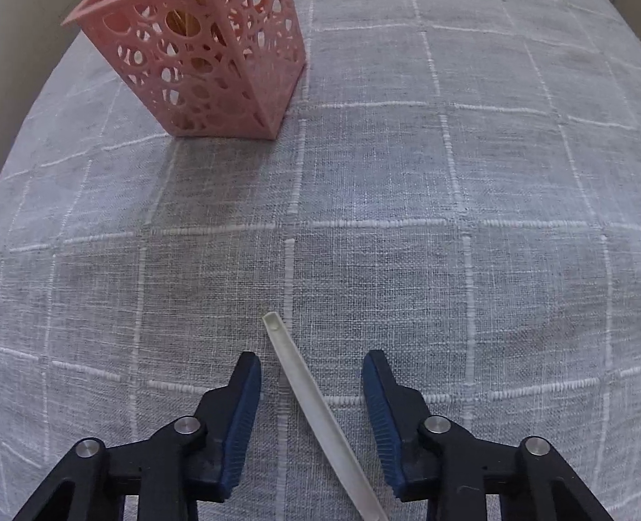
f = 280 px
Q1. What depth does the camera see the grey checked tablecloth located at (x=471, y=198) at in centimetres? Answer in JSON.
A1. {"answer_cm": 12.2}

